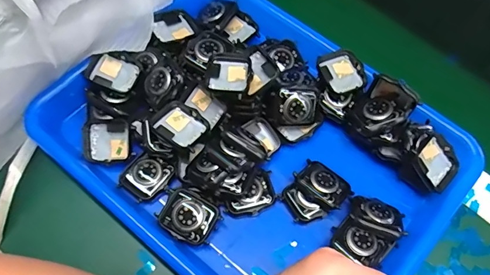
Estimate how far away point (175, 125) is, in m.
0.322
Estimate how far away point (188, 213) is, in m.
0.303
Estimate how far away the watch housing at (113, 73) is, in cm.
34.6
